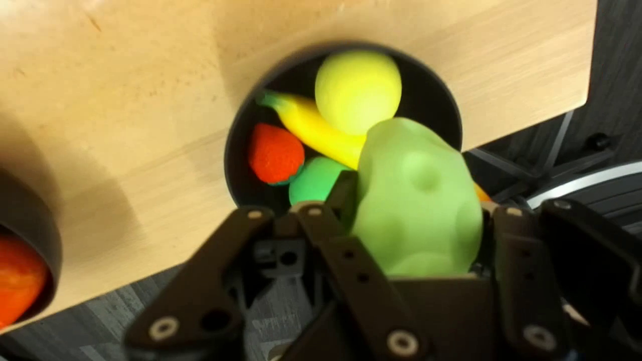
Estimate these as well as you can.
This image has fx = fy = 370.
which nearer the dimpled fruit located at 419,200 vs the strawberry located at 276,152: dimpled fruit
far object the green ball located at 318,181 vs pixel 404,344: green ball located at 318,181
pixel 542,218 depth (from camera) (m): 0.13
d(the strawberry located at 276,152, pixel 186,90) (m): 0.09
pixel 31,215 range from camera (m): 0.30
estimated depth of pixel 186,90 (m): 0.29
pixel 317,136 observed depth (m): 0.29
